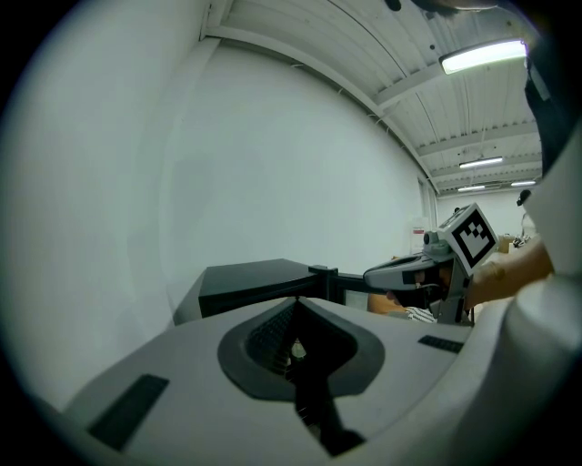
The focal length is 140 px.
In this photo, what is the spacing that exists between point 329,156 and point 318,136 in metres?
0.17

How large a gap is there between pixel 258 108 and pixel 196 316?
1.19 meters

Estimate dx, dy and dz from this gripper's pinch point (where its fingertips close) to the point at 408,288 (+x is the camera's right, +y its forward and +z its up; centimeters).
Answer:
(15.3, 4.2, -2.7)

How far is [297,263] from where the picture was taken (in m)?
0.59

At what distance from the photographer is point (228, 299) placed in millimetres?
276

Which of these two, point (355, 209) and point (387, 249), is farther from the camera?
point (387, 249)

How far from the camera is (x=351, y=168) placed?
108.8cm

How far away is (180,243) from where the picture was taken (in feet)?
1.60

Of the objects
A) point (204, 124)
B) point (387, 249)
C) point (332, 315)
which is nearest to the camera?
point (332, 315)

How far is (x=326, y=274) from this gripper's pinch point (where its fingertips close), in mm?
319

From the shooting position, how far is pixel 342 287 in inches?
14.79

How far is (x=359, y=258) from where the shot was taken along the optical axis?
43.19 inches

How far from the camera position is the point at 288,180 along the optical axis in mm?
772

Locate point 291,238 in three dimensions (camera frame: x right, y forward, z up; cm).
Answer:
(-1.3, 77.1, -4.0)

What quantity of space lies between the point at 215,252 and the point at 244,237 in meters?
0.15

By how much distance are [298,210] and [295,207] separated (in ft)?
0.09

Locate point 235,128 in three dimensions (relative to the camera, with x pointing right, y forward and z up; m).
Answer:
(-0.316, 0.607, 0.550)

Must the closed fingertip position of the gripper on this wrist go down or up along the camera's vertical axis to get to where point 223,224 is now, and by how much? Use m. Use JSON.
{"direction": "up", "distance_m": 0.084}

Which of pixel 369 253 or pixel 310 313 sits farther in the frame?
pixel 369 253

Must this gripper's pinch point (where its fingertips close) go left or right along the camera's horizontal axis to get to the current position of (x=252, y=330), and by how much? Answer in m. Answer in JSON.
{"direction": "left", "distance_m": 0.029}

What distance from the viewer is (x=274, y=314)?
0.258 feet

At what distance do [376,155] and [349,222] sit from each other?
1.04m

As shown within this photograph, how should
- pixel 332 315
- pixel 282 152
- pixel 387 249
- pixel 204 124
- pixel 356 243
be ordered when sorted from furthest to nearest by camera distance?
pixel 387 249, pixel 356 243, pixel 282 152, pixel 204 124, pixel 332 315

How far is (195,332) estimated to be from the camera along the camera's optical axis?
0.166 feet

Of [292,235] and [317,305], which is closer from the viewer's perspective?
[317,305]

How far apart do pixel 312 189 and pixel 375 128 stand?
1611 millimetres

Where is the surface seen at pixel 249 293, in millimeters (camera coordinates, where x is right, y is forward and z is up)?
(-105, 303, -149)
